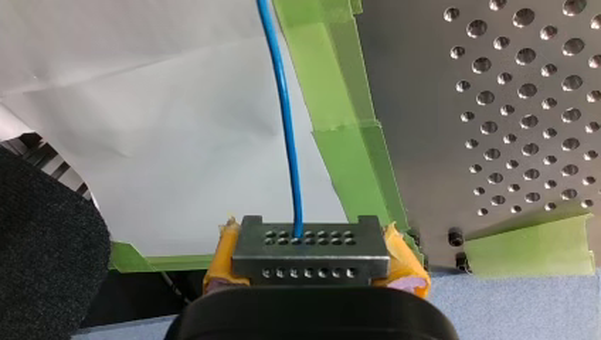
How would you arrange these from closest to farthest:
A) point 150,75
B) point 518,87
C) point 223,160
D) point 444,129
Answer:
point 518,87 < point 444,129 < point 150,75 < point 223,160

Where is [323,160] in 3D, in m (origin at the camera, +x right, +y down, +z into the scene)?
(0.014, -0.014, 0.285)

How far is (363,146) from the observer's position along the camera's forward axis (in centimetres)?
26.9

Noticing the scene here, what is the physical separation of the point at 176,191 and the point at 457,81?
0.786 feet

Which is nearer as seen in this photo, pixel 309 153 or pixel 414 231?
pixel 309 153

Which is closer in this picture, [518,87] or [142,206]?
[518,87]

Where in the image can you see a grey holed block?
(312, 267)

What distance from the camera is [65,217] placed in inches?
15.99

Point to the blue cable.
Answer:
[284, 106]

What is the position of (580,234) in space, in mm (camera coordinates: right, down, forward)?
(173, 33, 267)

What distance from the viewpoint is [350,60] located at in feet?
0.750

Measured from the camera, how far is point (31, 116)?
1.170ft

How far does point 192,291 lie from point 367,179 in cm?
67.1

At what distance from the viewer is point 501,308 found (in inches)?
13.90

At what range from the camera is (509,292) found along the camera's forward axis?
0.343 metres

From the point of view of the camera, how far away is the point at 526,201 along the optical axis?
10.76 inches

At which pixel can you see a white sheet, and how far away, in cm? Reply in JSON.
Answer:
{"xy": [142, 85], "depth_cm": 28.9}

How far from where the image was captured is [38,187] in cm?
39.5

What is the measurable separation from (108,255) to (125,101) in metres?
0.191

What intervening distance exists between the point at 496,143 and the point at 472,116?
0.024 m
